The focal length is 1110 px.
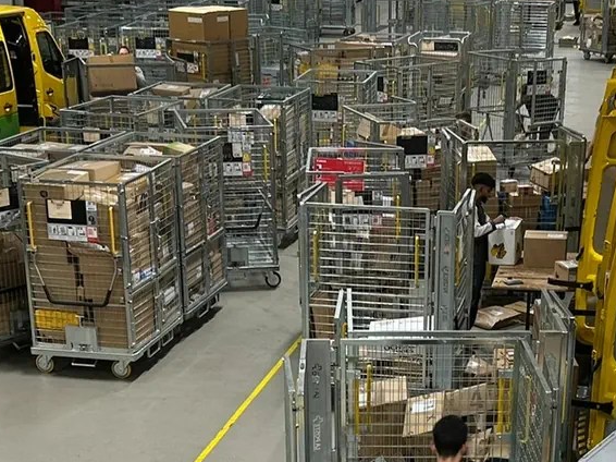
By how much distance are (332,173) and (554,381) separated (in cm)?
444

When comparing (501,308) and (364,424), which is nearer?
(364,424)

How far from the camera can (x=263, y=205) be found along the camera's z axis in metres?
12.3

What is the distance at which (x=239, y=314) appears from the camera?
1159 centimetres

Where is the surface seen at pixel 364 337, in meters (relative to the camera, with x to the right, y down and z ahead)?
(0.30, 0.56, 5.87)

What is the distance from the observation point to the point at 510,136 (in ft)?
53.0

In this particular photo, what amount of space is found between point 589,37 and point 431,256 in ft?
74.9

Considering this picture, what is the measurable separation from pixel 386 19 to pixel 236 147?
72.7 ft

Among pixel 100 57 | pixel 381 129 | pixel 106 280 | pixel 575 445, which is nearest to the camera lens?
pixel 575 445

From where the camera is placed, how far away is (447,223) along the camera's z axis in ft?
27.6

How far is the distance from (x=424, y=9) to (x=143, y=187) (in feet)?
50.8

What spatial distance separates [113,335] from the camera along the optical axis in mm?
9880

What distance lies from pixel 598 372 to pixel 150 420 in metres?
4.11

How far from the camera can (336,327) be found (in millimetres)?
6245

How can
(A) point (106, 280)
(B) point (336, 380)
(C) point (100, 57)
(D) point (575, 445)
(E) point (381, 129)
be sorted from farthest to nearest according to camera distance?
(C) point (100, 57)
(E) point (381, 129)
(A) point (106, 280)
(D) point (575, 445)
(B) point (336, 380)

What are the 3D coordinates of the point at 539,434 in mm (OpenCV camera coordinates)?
(1179, 1034, 5562)

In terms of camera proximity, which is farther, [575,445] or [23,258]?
[23,258]

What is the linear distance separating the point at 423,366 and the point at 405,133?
18.6 ft

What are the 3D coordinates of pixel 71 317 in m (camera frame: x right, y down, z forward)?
(-2.07, 0.77, 9.90)

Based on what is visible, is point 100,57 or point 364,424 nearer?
point 364,424

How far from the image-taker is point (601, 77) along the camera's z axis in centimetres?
2602

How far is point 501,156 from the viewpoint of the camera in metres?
12.9

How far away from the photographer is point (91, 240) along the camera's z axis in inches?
373
